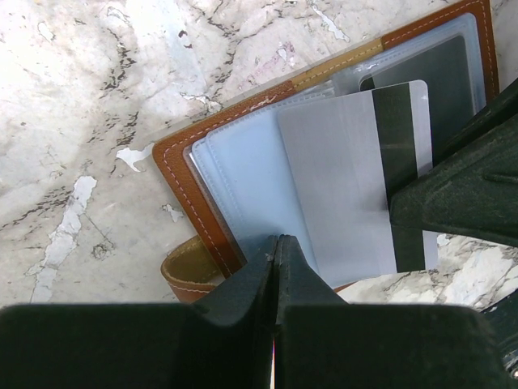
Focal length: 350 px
> Which side of the frame, right or left, is free of the grey credit card at (356, 137)?
left
> Suppose you stand behind the camera facing the same way. Which shoulder, left or right, is the grey credit card at (356, 137) farther from?
left
